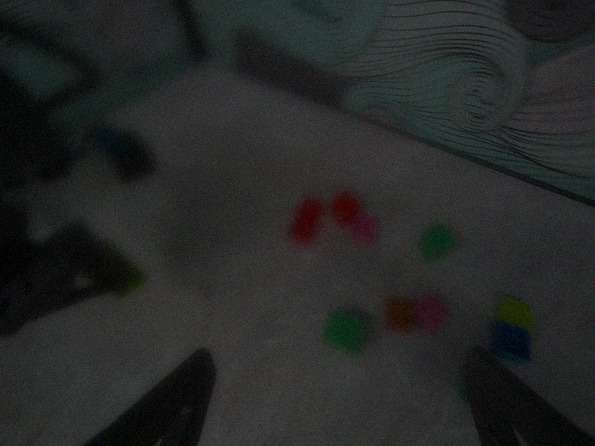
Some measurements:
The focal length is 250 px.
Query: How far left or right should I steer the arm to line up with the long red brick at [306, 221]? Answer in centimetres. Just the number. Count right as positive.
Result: -4.1
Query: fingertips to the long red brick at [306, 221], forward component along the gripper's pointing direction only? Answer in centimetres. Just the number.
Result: 26.9
